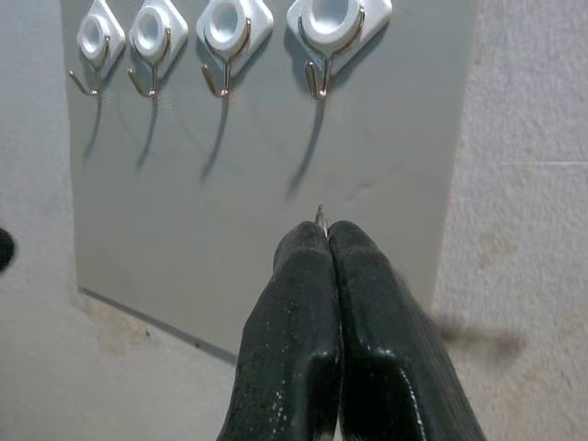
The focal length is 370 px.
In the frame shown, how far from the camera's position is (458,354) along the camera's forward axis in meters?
0.179

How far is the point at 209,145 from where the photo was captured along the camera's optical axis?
234 millimetres

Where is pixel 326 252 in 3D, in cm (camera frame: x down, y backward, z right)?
(0.8, -7.7, 0.7)

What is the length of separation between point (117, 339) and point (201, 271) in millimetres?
135

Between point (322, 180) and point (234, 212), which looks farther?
point (234, 212)

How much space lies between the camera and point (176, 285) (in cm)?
27.1

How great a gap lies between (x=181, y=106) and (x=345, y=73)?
0.115m

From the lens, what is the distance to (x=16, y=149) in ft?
1.195

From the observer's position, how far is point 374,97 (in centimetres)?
17.8

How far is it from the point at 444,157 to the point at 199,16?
162 millimetres

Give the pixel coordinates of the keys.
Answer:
(321, 218)

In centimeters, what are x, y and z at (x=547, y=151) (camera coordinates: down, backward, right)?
(-2.6, -14.9, 10.2)

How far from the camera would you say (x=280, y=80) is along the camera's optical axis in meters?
0.202

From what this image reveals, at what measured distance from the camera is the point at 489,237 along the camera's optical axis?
0.164 m

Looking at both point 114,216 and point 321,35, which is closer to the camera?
point 321,35

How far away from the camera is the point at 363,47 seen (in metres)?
0.177

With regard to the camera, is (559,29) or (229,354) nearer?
(559,29)

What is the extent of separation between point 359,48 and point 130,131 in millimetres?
180
